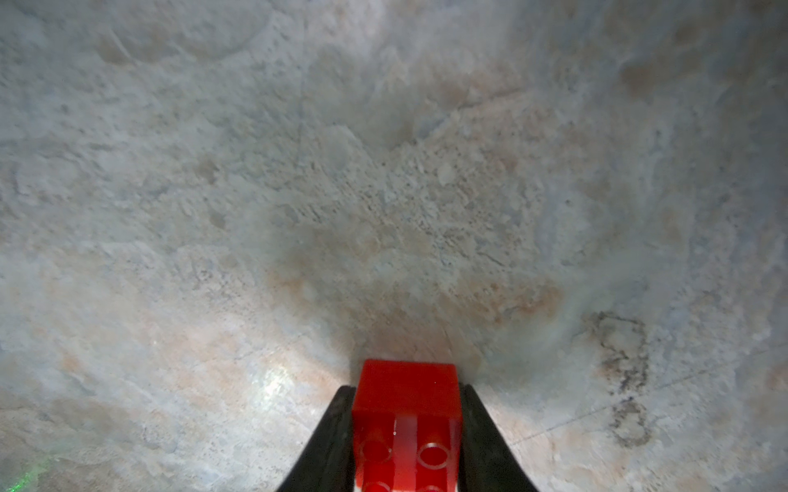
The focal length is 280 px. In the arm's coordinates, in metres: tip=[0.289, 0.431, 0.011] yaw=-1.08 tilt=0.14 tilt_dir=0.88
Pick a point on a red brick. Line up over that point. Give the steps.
Red brick: pixel (407, 421)
Where the gripper would land: (403, 400)
Offset right in the picture ≈ 0.002 m
Offset up in the picture ≈ 0.009 m, ignoring height (the point only appears below the landing spot because of the viewpoint)
Picture right, in the arm's axes = (cos(yaw), sin(yaw)) = (cos(-1.08), sin(-1.08)) = (0.471, -0.882)
Picture up, in the arm's axes = (-sin(yaw), cos(yaw)) = (0.882, 0.471)
Move = offset right · picture right + offset up · picture up = 0.002 · (0.471, -0.882) + 0.009 · (0.882, 0.471) = (0.009, 0.002) m
New position = tip + move = (0.289, 0.431) + (0.009, 0.002) = (0.298, 0.433) m
Length of the move = √(0.009² + 0.002²) = 0.009 m
Lined up before moving (within 0.02 m)? 0.009 < 0.02, so yes
